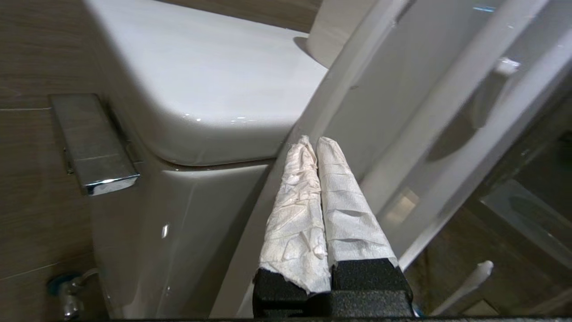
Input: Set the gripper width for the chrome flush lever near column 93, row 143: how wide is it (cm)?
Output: 2.9 centimetres
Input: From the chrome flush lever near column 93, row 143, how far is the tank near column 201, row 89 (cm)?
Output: 6.5 centimetres
